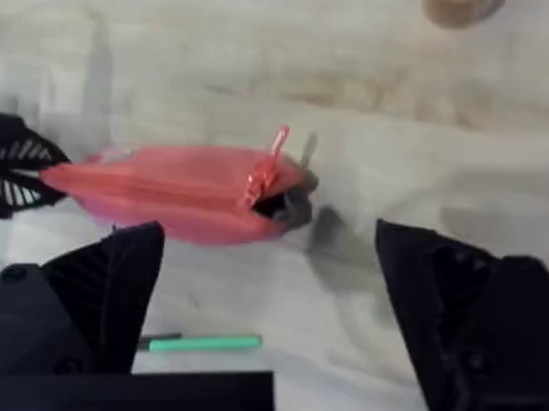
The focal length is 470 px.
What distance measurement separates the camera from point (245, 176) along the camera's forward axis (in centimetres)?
37.0

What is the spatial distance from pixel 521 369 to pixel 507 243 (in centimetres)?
30.3

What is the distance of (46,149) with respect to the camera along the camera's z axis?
399mm

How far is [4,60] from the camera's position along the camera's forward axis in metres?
0.524

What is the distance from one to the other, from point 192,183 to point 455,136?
220mm

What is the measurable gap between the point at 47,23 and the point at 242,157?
29.9 centimetres

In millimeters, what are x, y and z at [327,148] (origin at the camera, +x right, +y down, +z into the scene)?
(48, -52, 420)

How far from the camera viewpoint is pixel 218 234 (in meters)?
0.373

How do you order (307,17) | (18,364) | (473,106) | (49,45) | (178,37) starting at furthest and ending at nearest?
1. (49,45)
2. (178,37)
3. (307,17)
4. (473,106)
5. (18,364)

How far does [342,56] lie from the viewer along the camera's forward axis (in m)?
0.418

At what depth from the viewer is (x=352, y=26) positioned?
16.40 inches

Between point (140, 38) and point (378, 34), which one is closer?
point (378, 34)

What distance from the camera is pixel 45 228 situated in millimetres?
505

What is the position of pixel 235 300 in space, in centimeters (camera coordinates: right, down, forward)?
(-3.8, 9.1, 44.3)

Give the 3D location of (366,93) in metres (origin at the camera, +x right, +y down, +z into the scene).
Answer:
(0.081, -0.099, 0.411)

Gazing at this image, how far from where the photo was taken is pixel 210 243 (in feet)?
1.278

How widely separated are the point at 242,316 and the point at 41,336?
33.4 cm

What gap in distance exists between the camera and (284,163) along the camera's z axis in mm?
395

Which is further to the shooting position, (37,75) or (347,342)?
(37,75)

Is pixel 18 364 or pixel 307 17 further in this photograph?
pixel 307 17

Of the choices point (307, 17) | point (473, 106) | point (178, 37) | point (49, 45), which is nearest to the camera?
point (473, 106)

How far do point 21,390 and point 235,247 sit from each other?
0.347m
